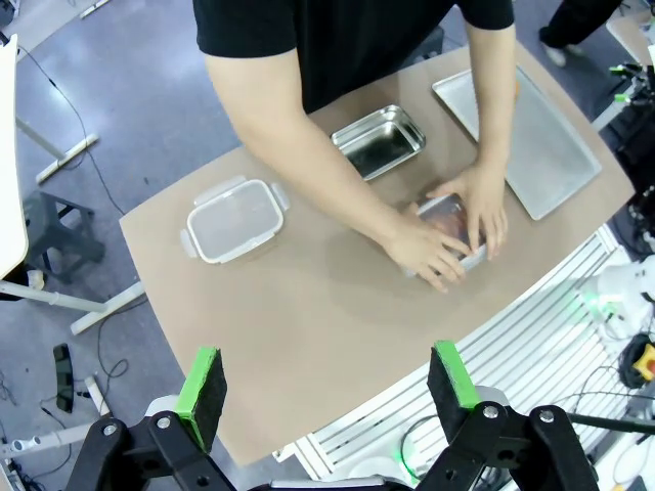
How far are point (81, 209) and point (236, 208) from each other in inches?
54.53

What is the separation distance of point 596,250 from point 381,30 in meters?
0.829

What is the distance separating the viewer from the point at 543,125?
808mm

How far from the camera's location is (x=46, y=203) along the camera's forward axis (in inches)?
51.36

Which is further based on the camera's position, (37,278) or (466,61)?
(37,278)

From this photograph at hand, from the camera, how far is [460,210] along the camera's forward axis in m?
0.732

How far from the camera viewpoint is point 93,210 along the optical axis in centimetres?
173.6

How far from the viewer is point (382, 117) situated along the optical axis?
77.4 centimetres

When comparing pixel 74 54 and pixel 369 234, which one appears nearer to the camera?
pixel 369 234

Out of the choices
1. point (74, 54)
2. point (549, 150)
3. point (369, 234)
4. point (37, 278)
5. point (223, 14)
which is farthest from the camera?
point (74, 54)

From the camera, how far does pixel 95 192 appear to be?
69.24 inches

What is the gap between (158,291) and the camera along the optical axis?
71.7 centimetres

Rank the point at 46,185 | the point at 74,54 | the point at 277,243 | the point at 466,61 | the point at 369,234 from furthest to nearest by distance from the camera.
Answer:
the point at 74,54 > the point at 46,185 > the point at 466,61 > the point at 277,243 > the point at 369,234

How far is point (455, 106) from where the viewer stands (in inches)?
32.24

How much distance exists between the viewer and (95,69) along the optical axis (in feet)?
6.515

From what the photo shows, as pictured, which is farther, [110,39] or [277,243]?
[110,39]

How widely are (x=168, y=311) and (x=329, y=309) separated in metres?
0.329

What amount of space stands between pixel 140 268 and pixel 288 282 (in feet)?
1.067

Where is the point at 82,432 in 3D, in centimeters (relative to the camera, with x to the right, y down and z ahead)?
(-103.2, 76.4, 118.9)

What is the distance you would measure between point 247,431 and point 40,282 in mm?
1721

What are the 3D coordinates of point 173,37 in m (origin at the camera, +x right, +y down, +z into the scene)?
(-1.017, -1.416, 2.026)

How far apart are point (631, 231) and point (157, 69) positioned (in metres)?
3.068

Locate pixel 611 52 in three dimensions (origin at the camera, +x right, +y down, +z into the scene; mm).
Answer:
(2315, -1617, 2049)
